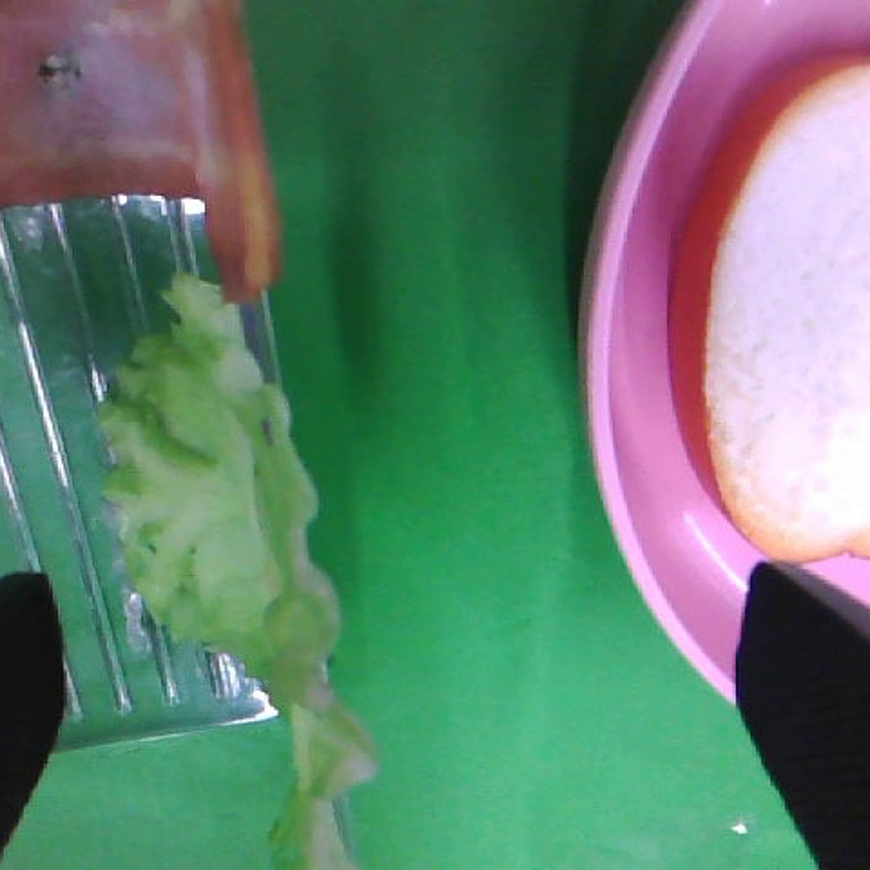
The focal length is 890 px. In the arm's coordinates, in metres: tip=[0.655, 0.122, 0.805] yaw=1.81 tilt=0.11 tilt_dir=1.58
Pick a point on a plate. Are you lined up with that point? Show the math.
Plate: pixel (689, 562)
Spot straight below the gripper: (355, 416)
Offset right in the image: about 0.067 m
Offset up in the image: about -0.026 m
Image right, in the arm's axes = (cos(yaw), sin(yaw)) = (cos(1.81), sin(1.81)) = (-0.237, 0.972)
Image up, in the arm's axes = (-sin(yaw), cos(yaw)) = (-0.972, -0.237)
Move = offset right * image right + offset up * image up = 0.067 * (-0.237, 0.972) + (-0.026) * (-0.972, -0.237) = (0.009, 0.071) m
Goal = tip + move = (0.655, 0.122) + (0.009, 0.071) = (0.664, 0.193) m
Distance to move = sqrt(0.009^2 + 0.071^2) = 0.072 m
Lined up (within 0.02 m)? 0.072 >= 0.02, so no
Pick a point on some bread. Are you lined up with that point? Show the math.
Bread: pixel (827, 309)
Spot straight below the gripper: (355, 416)
Offset right in the image: about 0.080 m
Offset up in the image: about 0.031 m
Image right, in the arm's axes = (cos(yaw), sin(yaw)) = (cos(1.81), sin(1.81)) = (-0.237, 0.972)
Image up, in the arm's axes = (-sin(yaw), cos(yaw)) = (-0.972, -0.237)
Move = offset right * image right + offset up * image up = 0.080 * (-0.237, 0.972) + 0.031 * (-0.972, -0.237) = (-0.049, 0.070) m
Goal = tip + move = (0.655, 0.122) + (-0.049, 0.070) = (0.606, 0.192) m
Distance to move = sqrt((-0.049)^2 + 0.070^2) = 0.085 m
Lined up (within 0.02 m)? 0.085 >= 0.02, so no
